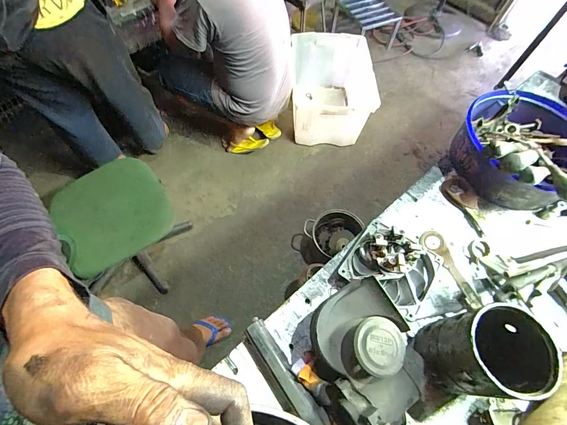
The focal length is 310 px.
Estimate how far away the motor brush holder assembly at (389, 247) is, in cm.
45.8
